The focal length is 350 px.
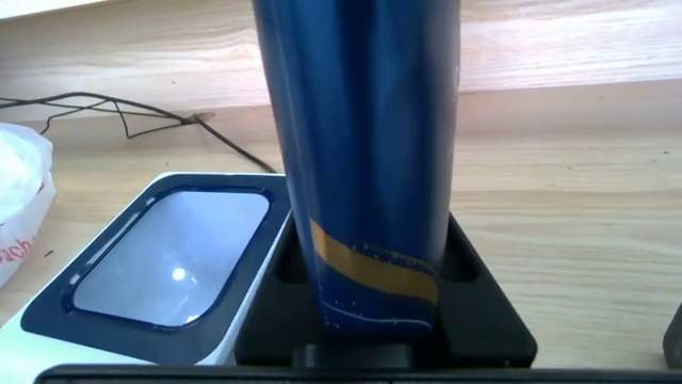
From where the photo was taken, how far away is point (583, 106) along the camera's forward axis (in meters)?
0.327

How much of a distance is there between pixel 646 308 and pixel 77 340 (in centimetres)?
22.3

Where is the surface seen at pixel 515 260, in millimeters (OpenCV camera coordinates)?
(95, 37, 188)

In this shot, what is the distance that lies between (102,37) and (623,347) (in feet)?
2.098

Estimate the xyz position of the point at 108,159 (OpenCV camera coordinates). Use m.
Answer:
(-0.269, -0.039, 0.401)

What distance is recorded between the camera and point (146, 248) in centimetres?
13.6

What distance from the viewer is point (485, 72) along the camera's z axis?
15.29 inches

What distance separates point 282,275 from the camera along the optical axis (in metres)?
0.079

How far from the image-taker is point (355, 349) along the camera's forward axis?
0.063 m

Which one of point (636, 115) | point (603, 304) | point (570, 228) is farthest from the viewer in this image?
point (636, 115)

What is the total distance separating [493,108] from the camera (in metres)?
0.353

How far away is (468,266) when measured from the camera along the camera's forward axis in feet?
0.274

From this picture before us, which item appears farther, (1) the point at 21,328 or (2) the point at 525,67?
(2) the point at 525,67

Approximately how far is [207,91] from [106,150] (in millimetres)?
154

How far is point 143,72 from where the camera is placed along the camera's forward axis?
1.664ft

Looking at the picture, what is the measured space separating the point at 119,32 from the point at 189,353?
1.760 feet

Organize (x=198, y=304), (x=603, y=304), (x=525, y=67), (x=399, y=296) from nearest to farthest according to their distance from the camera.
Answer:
(x=399, y=296)
(x=198, y=304)
(x=603, y=304)
(x=525, y=67)

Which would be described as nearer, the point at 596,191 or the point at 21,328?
the point at 21,328

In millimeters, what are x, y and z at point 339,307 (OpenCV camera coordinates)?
(0, 21, 63)

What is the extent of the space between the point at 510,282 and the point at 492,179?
98mm

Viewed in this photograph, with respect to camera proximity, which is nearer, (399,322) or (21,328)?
(399,322)

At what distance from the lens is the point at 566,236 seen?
7.76 inches

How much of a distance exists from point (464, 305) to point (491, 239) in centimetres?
14.6
